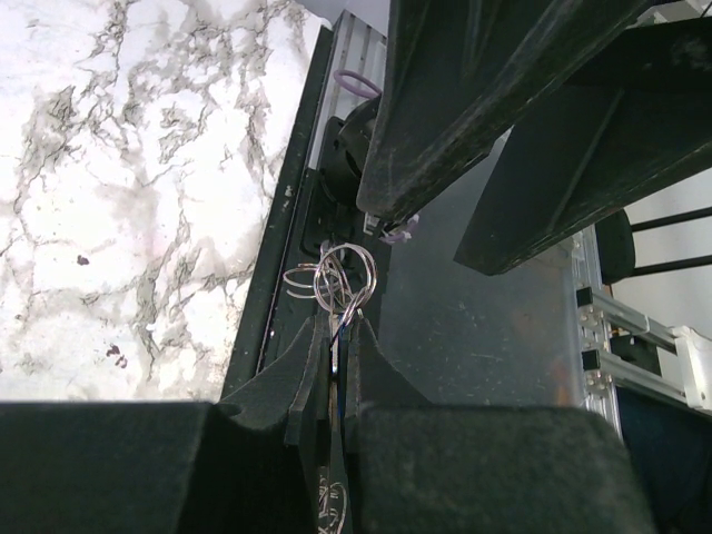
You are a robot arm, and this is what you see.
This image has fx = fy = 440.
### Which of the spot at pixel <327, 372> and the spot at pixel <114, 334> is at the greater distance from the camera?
The spot at pixel <114, 334>

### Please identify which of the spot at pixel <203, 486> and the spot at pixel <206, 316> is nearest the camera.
The spot at pixel <203, 486>

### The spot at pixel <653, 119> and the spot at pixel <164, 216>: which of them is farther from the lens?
The spot at pixel <164, 216>

